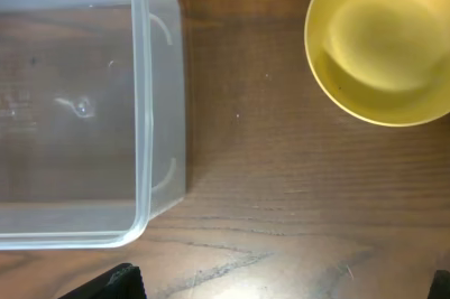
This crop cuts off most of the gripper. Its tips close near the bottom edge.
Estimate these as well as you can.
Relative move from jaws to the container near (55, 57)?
Shift 18.5 cm left, 2.8 cm up and 23.0 cm forward.
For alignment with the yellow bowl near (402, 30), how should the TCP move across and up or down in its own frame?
Adjust 8.9 cm right and 4.9 cm up.
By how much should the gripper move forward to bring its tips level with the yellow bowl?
21.5 cm forward.
